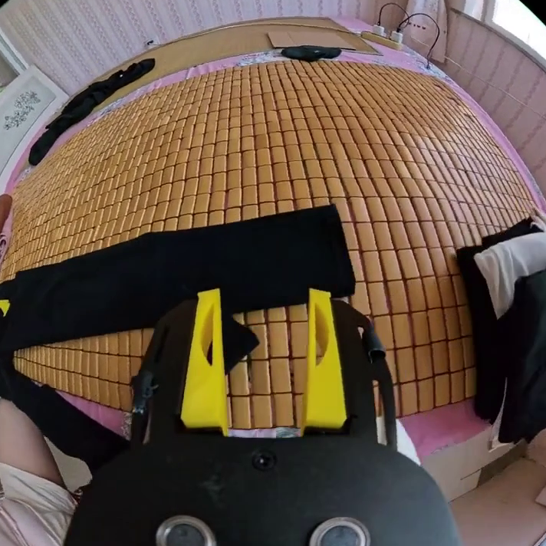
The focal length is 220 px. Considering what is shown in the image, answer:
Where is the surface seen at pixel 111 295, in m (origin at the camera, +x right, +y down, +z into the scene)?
(-0.256, 0.031, 0.282)

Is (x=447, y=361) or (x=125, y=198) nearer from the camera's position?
(x=447, y=361)

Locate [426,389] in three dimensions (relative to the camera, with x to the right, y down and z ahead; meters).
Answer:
(0.197, 0.142, 0.207)

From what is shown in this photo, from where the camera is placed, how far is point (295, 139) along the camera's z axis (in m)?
0.354

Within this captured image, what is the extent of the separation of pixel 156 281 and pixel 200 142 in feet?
0.973

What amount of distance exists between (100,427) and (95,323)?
184 mm

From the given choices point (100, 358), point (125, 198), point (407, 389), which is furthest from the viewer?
point (125, 198)

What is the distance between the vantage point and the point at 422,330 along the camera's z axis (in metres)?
0.232

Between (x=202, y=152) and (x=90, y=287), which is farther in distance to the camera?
(x=202, y=152)

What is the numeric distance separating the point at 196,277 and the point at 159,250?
0.082 m

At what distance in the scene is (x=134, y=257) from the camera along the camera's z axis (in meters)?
0.300

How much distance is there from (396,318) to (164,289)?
12.27 inches

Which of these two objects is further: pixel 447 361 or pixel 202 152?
pixel 202 152

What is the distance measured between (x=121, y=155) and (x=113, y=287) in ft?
1.237

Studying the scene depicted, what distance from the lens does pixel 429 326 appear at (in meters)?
0.233

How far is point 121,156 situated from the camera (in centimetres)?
41.7

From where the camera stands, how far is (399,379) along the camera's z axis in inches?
8.56

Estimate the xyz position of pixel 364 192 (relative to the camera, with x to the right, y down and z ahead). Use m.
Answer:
(0.140, -0.123, 0.302)

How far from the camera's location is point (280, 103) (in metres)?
0.402

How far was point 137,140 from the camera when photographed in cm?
42.6

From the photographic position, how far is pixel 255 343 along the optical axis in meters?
0.249

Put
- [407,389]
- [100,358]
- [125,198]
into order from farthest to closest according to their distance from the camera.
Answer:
[125,198], [100,358], [407,389]

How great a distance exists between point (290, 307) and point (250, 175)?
223 millimetres
